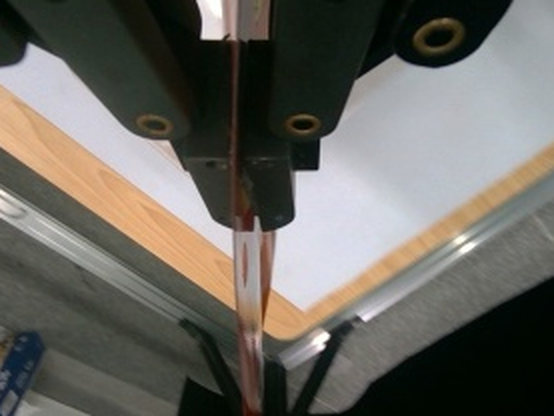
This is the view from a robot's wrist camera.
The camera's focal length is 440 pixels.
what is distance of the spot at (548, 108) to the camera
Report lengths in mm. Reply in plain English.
About 354 millimeters.
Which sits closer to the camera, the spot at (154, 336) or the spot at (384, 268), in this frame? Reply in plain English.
That would be the spot at (384, 268).
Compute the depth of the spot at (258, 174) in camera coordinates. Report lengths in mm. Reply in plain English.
88 millimeters.
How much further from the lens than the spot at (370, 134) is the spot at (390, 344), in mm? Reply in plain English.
The gap is 1110 millimeters.
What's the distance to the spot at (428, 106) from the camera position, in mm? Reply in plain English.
Somewhere near 351 millimeters.
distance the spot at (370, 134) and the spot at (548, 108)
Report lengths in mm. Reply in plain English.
That's roughly 150 millimeters.
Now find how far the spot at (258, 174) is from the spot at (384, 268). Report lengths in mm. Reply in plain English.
About 396 millimeters, straight-line.
